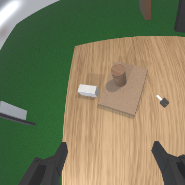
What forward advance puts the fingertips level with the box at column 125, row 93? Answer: about 25.6 centimeters
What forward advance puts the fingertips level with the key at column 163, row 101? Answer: about 23.0 centimeters
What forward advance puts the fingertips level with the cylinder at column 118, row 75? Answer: about 22.3 centimeters
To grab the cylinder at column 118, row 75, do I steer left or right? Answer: right
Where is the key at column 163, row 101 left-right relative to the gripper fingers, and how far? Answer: 18.5 centimeters right
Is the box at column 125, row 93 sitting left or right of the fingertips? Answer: right
